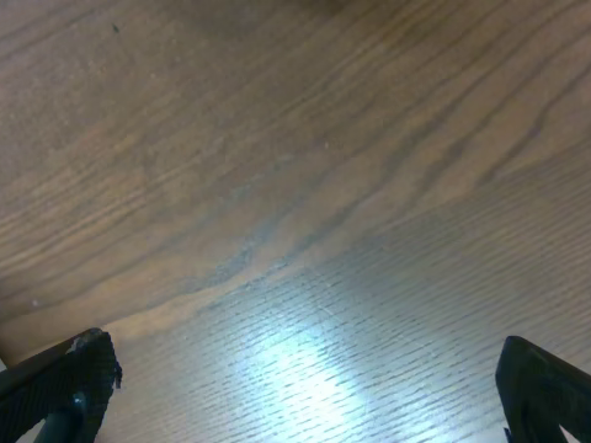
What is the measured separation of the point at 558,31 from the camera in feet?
0.696

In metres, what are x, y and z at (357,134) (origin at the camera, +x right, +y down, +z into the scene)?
(0.036, -0.050, 0.231)

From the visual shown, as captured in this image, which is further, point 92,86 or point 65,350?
point 92,86

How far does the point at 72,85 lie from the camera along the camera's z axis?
0.241 meters

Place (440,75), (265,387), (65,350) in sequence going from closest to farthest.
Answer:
1. (65,350)
2. (440,75)
3. (265,387)

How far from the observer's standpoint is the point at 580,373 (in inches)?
2.87

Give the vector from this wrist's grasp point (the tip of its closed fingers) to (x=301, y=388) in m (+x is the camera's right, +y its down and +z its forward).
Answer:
(0.003, 0.076, 0.168)

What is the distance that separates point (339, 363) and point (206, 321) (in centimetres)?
9.0

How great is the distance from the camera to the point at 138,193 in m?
0.249

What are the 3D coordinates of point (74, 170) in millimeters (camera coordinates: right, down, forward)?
(-138, -32, 250)

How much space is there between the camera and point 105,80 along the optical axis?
23.8cm

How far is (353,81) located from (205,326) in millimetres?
178

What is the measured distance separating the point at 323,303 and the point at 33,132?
0.209 meters

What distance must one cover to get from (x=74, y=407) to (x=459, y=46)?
0.235m

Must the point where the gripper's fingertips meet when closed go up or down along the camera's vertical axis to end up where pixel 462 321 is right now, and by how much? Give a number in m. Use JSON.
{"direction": "down", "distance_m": 0.028}

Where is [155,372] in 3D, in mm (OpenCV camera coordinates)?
(-94, 102, 270)

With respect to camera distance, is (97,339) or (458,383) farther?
(458,383)

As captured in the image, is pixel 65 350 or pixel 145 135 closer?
pixel 65 350

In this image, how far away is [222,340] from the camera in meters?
0.262

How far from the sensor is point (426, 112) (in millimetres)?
226

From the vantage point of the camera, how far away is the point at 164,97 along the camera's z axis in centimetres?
23.7

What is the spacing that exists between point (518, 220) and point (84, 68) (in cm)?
27.3

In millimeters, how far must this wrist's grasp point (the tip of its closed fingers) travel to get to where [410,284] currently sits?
165

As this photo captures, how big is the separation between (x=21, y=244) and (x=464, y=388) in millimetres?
302

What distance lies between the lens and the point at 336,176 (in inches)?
9.31

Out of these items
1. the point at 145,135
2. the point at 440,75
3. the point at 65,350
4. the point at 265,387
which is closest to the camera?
the point at 65,350

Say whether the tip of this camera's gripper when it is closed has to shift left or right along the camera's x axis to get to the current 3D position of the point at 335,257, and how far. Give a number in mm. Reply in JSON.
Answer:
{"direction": "right", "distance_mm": 24}
